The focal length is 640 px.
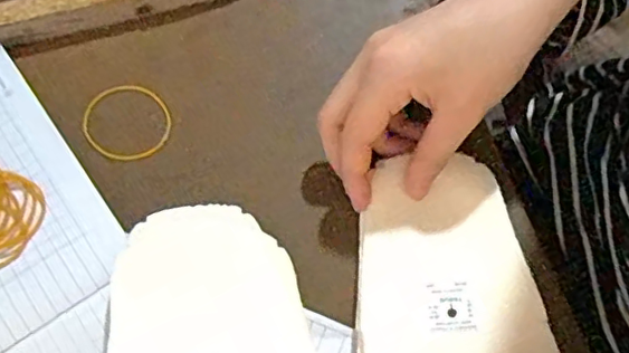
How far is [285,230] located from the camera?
0.36 m

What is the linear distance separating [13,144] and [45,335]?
0.12 meters

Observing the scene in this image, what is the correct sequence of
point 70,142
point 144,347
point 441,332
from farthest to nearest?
point 70,142, point 441,332, point 144,347

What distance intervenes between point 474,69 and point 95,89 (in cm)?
22.3

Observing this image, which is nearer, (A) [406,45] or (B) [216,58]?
(A) [406,45]

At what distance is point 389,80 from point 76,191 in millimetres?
183

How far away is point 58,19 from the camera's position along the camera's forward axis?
0.40 meters

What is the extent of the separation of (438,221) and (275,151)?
0.10 metres

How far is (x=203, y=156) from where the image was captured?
0.38m

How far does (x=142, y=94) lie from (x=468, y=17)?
0.641ft

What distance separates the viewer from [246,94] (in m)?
0.39

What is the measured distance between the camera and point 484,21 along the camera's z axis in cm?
32.2

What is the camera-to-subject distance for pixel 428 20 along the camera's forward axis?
1.083ft

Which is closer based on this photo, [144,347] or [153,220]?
[144,347]

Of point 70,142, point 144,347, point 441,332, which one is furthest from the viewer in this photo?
point 70,142

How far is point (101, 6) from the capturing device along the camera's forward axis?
40.1cm

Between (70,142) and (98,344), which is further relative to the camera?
(70,142)

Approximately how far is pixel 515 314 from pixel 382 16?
20.3 cm

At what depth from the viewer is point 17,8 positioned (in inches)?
15.53

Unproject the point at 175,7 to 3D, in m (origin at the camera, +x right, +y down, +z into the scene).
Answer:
(-0.089, -0.108, 0.417)

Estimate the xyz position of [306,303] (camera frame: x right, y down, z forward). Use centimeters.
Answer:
(-0.4, 6.8, 34.1)

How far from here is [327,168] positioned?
0.37m

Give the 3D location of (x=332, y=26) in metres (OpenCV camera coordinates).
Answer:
(0.011, -0.095, 0.415)
